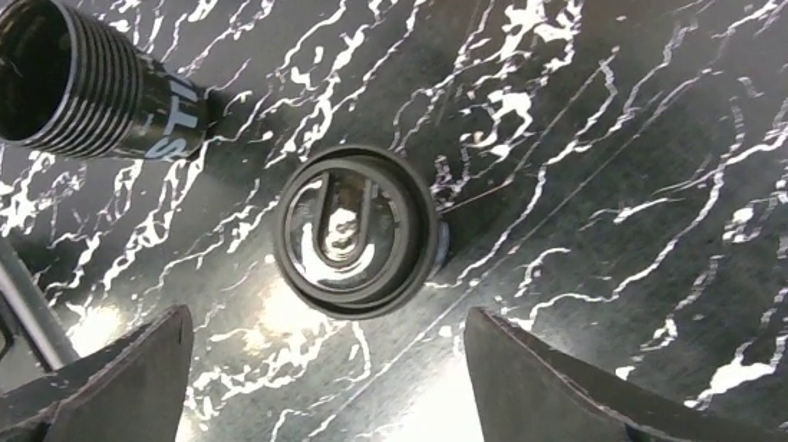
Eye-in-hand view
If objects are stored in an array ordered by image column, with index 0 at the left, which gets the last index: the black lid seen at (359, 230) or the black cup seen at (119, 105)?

the black lid

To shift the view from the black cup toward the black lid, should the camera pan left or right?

right

